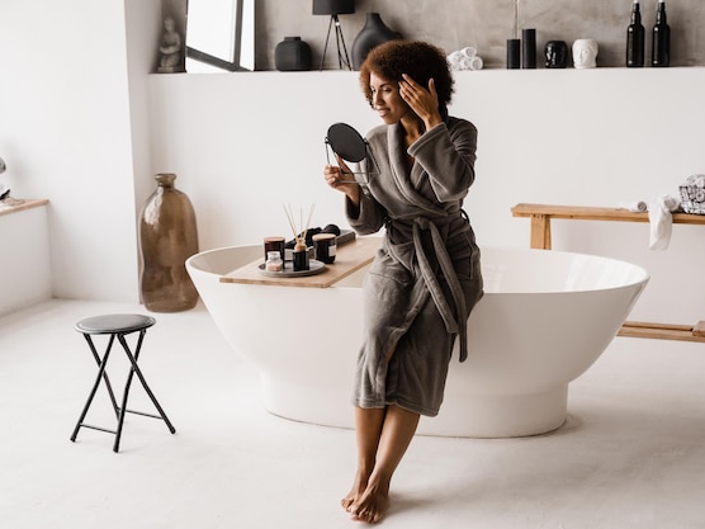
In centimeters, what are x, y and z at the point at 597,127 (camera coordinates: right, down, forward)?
(119, -66, 515)

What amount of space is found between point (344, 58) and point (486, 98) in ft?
2.80

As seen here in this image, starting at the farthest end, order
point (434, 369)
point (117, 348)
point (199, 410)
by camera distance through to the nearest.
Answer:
point (117, 348), point (199, 410), point (434, 369)

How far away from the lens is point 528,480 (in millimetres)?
3380

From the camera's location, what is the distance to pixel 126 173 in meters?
5.74

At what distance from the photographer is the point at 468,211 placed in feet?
17.8

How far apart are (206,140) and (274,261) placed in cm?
230

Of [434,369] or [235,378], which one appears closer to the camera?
[434,369]

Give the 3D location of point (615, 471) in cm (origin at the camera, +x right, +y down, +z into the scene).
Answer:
(85, 67, 344)

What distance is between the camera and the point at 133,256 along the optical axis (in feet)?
19.2

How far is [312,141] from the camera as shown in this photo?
18.5 ft

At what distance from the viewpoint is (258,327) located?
3754 millimetres

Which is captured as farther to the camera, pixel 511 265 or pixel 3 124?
pixel 3 124

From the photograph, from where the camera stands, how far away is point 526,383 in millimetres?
3610

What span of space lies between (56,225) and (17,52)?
97 centimetres

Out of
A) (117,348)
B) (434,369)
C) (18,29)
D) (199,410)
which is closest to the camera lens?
(434,369)

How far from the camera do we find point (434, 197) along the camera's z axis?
3.31m

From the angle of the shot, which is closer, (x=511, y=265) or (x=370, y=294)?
(x=370, y=294)

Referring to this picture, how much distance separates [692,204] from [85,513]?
10.1ft

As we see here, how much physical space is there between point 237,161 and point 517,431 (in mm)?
2657

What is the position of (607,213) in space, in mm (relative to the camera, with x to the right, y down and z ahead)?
(1202, -239, 4998)

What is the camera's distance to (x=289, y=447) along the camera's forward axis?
3.66 metres

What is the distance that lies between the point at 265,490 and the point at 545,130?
104 inches
